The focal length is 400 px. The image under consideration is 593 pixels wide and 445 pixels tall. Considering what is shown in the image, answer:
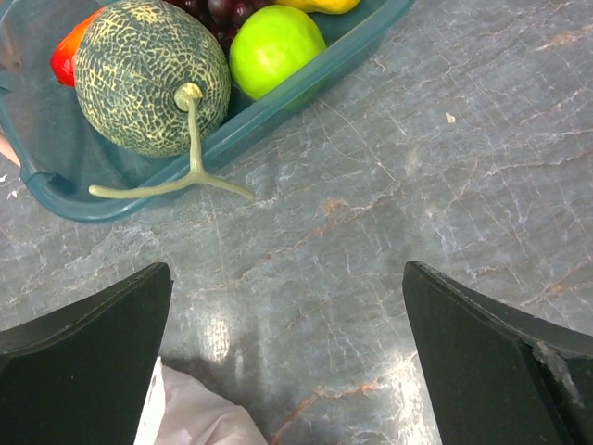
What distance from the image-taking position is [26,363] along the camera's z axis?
6.8cm

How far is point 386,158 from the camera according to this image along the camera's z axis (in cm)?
34.5

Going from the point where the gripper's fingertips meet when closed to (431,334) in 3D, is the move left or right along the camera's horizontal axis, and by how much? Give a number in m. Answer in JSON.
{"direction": "right", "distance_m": 0.045}

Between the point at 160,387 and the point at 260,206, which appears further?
the point at 260,206

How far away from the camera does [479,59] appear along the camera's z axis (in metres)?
0.347

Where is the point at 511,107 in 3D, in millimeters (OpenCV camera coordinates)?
(180, -96, 335)

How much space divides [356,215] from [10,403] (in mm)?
295

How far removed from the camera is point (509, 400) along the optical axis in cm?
7.9

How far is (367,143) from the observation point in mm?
351

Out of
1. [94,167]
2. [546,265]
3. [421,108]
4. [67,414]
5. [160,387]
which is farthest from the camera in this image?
[94,167]

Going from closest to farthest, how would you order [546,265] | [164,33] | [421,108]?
[164,33], [546,265], [421,108]

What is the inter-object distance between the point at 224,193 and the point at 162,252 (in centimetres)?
7.9

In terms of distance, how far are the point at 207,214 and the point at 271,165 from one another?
0.074m

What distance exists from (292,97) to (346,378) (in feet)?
0.717

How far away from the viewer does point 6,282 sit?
1.281 ft

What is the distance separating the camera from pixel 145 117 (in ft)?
0.933

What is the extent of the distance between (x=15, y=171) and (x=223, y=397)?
12.62 inches

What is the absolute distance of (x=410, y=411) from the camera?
0.304 m

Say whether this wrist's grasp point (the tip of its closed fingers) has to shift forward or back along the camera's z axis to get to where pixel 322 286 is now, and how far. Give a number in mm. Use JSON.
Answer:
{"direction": "forward", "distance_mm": 185}

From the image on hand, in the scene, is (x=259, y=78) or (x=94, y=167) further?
(x=94, y=167)

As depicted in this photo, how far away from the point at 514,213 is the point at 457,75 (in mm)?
129

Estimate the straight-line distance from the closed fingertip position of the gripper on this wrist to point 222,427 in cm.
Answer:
18.2

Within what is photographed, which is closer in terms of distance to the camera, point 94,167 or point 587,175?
point 587,175

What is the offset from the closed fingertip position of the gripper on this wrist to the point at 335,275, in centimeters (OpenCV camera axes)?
(3.6, 2.7, 18.4)

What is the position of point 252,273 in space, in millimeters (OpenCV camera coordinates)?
(-38, 44, 347)

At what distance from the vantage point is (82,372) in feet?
0.282

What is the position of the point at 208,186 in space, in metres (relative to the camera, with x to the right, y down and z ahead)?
(-0.082, -0.033, 0.370)
